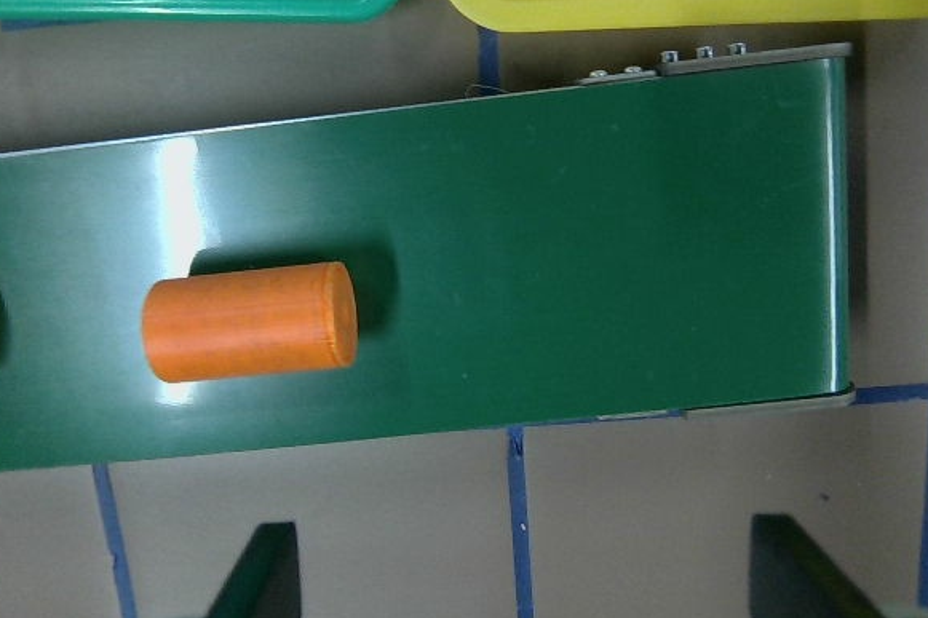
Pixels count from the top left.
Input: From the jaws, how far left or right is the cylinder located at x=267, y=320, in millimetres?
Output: For the cylinder located at x=267, y=320: 94 mm left.
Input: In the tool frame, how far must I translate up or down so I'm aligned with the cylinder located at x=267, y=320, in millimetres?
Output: Go 24 mm up.
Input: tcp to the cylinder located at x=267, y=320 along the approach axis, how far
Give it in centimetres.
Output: Roughly 14.9 cm ahead of the tips.
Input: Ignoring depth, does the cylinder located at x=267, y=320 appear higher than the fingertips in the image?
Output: Yes.
